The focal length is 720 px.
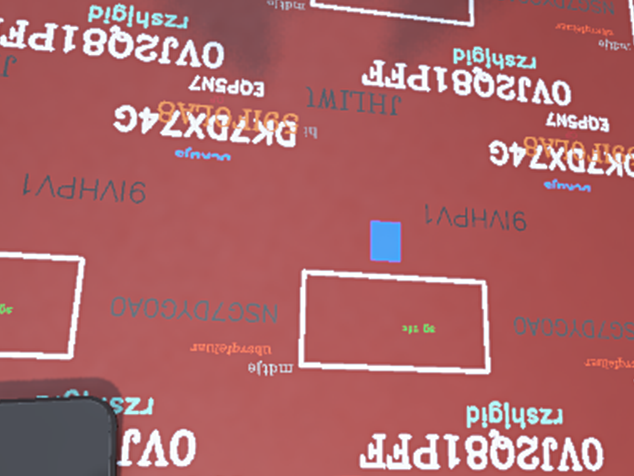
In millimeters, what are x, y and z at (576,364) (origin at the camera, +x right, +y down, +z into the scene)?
(105, 51, 288)

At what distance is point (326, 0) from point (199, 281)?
13.8 centimetres

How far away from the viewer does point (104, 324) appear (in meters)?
0.265

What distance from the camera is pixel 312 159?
29.5 centimetres

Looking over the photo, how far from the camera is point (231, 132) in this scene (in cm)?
29.3

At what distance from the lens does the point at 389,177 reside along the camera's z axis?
0.979ft

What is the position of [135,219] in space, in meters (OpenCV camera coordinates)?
(-0.069, -0.007, 0.277)

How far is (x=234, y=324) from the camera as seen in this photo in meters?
0.272

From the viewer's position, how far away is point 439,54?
0.319 metres

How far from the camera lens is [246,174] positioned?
28.9 cm

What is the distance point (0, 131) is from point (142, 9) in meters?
0.077

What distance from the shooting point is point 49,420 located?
0.245 m

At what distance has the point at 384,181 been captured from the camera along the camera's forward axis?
11.72 inches

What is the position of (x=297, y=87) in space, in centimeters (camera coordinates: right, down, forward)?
(-0.8, -6.4, 30.3)
